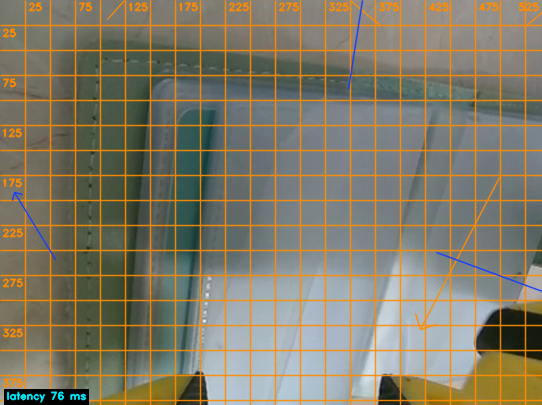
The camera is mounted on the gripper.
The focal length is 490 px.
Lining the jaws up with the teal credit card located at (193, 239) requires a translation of 1.9 cm left and 2.7 cm up.
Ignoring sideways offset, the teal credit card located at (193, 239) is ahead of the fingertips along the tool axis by 1.5 cm.
